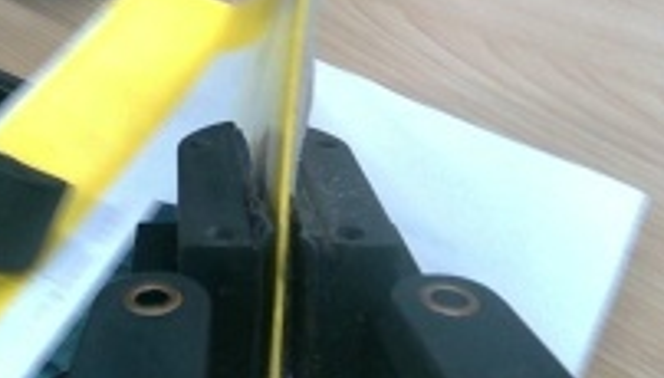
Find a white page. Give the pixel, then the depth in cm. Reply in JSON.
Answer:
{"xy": [484, 195], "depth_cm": 19.9}

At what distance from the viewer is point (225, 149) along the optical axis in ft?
0.335

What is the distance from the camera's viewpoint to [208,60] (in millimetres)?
199

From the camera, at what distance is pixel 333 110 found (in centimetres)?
21.9

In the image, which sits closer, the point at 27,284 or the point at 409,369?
the point at 409,369

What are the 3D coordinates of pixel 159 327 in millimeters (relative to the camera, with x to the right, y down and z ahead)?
(-16, 13, 64)

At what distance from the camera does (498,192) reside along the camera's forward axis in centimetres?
20.0

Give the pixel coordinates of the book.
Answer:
[284, 77]

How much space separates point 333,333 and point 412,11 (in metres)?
0.193

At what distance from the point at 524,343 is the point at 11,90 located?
0.539 ft

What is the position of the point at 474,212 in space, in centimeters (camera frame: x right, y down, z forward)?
(3.6, 0.6, 19.5)

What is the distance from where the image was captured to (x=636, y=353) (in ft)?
0.570

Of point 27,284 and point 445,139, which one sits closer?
point 27,284

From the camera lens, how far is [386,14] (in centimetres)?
25.3

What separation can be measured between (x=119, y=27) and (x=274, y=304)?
140mm

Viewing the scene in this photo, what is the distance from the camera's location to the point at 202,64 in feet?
0.650

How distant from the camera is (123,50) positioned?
0.194 m

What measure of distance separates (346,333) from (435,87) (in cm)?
16.0

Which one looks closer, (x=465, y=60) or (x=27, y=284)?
(x=27, y=284)
